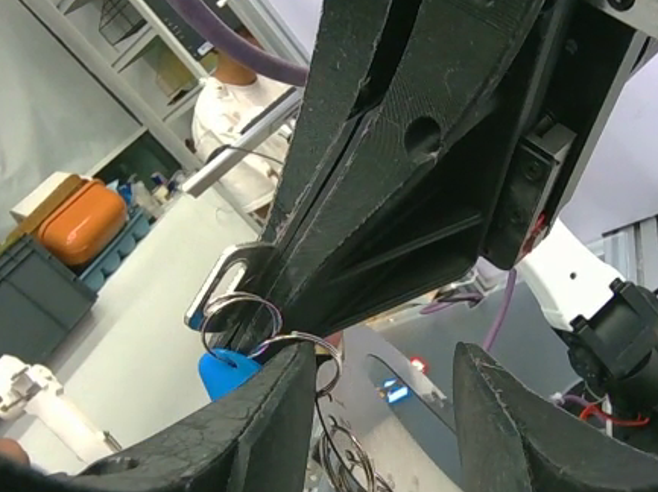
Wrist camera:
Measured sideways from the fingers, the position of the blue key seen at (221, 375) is 39 millimeters to the left.
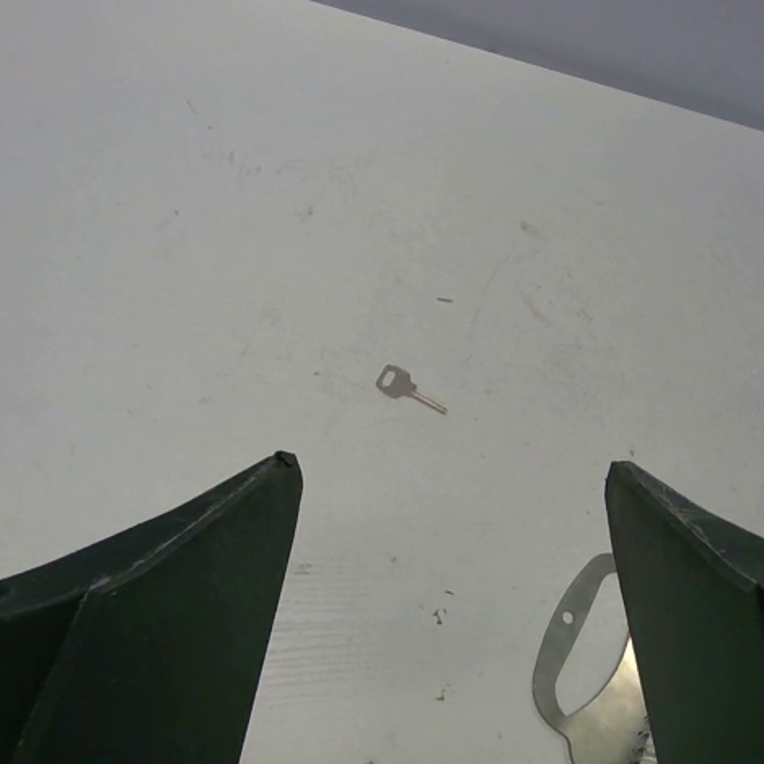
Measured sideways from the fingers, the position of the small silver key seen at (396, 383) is 49 millimeters to the left.
